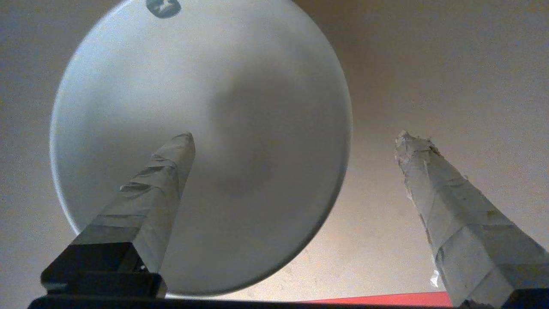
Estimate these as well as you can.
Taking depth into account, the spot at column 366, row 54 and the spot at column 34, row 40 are 220 mm apart.
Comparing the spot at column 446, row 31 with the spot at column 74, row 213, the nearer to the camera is the spot at column 74, row 213.
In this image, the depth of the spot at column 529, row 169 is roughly 126 mm.
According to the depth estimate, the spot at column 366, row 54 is 144 mm from the camera.
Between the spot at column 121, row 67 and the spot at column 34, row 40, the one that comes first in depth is the spot at column 121, row 67.
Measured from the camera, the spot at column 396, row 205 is 137 mm away.
